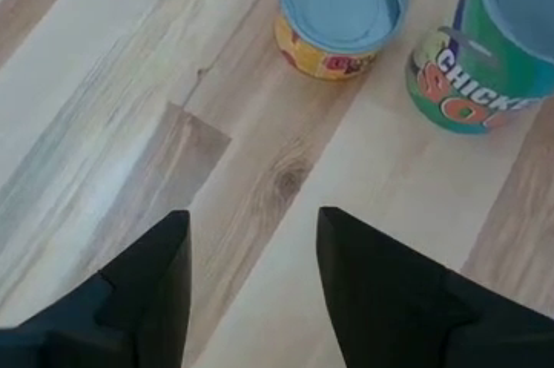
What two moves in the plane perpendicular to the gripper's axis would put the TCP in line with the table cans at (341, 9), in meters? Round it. 0.06m right, 0.03m up
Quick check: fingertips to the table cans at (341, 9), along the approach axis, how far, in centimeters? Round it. Approx. 17cm
